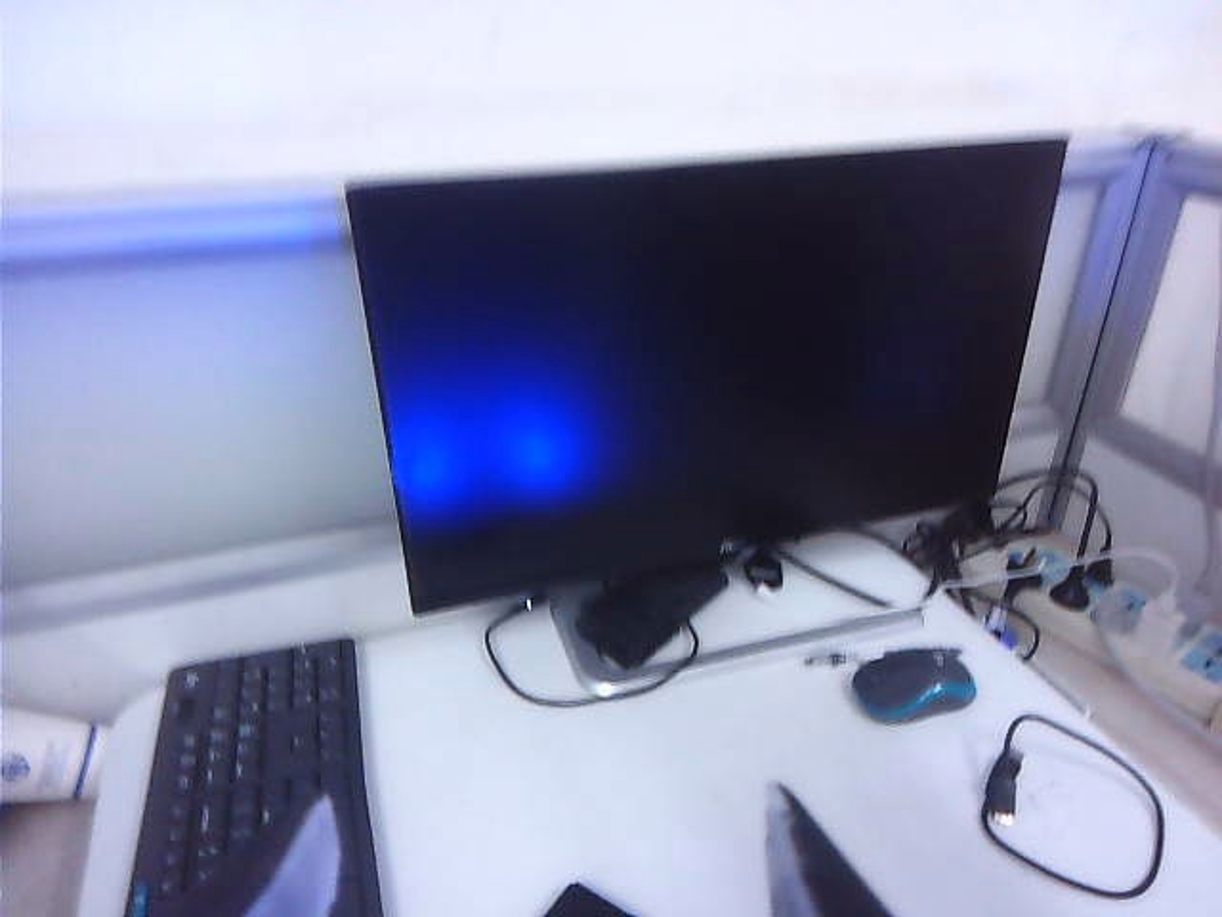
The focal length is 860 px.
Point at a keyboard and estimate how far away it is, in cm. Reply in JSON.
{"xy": [260, 730], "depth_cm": 64.9}
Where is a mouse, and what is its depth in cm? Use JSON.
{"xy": [905, 686], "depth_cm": 68.6}
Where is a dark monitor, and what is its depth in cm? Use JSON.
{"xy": [642, 367], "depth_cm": 63.2}
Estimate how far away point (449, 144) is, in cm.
65.6
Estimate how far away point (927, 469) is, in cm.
77.4
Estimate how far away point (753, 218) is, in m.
0.61
